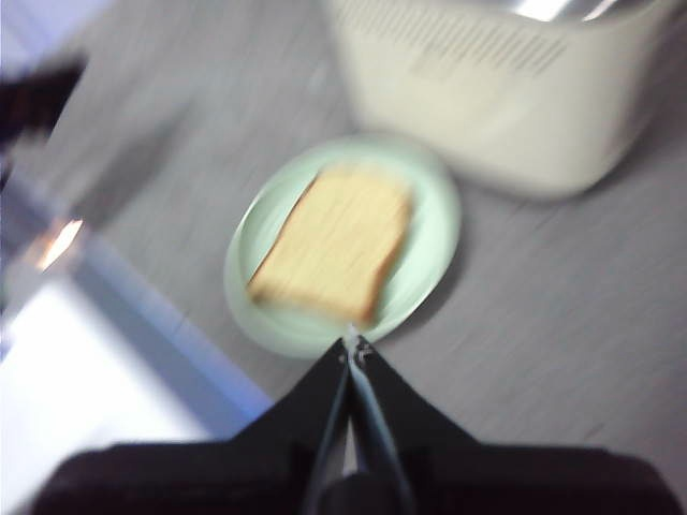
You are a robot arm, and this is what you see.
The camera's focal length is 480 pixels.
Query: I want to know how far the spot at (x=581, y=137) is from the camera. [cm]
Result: Approximately 33.7 cm.
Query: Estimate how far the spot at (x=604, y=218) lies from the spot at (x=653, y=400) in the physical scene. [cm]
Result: Approximately 14.7 cm.
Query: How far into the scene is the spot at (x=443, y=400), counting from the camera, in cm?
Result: Approximately 35.6 cm.
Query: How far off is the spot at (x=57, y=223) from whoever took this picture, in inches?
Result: Approximately 21.9 in.
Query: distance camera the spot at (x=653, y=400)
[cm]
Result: Approximately 32.3 cm.
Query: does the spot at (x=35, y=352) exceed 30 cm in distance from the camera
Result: Yes.
